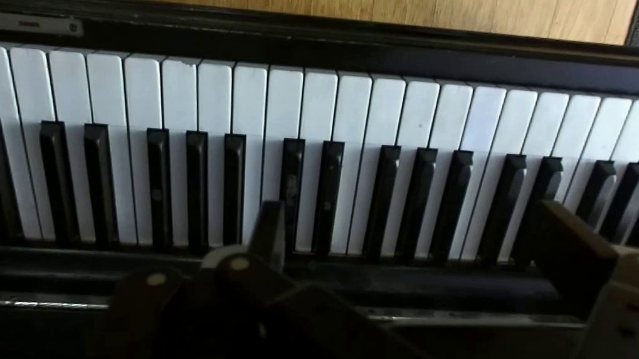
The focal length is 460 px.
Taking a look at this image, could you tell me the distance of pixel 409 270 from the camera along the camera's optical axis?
1.195 feet

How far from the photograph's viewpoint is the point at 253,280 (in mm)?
109

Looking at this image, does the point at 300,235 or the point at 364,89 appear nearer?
the point at 364,89

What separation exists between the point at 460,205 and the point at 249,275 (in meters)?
0.267

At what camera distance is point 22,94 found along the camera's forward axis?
30.2 cm

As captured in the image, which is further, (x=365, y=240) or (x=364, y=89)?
(x=365, y=240)

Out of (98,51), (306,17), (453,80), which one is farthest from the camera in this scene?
(306,17)

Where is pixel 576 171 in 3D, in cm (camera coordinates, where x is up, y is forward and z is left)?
(0.6, 35.0, -19.5)

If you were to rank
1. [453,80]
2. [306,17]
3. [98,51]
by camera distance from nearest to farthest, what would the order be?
[98,51] → [453,80] → [306,17]

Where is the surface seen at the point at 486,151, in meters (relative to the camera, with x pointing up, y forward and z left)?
(0.021, 0.339, -0.123)

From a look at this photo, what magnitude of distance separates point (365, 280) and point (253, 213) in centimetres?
10.2

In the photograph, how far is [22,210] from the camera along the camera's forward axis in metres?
0.341

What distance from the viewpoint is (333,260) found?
14.44 inches

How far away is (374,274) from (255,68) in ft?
0.592

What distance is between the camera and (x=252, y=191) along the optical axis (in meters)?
0.343

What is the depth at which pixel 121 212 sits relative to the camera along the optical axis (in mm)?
346

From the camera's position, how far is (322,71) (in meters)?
0.319

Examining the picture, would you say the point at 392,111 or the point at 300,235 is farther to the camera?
the point at 300,235

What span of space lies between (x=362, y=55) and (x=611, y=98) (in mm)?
179

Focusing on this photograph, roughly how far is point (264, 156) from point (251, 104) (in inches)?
1.55

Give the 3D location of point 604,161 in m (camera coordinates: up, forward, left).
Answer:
(0.014, 0.347, -0.215)

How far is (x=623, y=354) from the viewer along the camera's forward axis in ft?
0.255

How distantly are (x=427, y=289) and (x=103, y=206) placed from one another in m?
0.250
